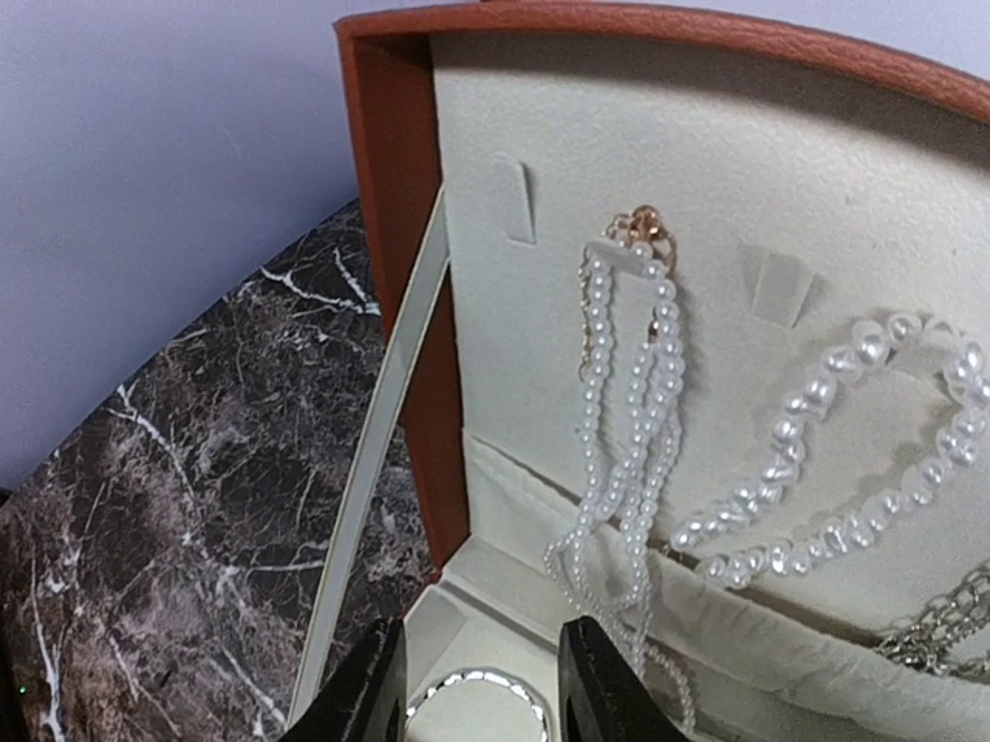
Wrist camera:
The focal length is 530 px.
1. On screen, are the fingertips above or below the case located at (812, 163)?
In the picture, the fingertips are below the case located at (812, 163).
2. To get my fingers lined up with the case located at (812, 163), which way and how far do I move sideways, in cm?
4.5 cm right, roughly.
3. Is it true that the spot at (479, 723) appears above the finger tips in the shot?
No.
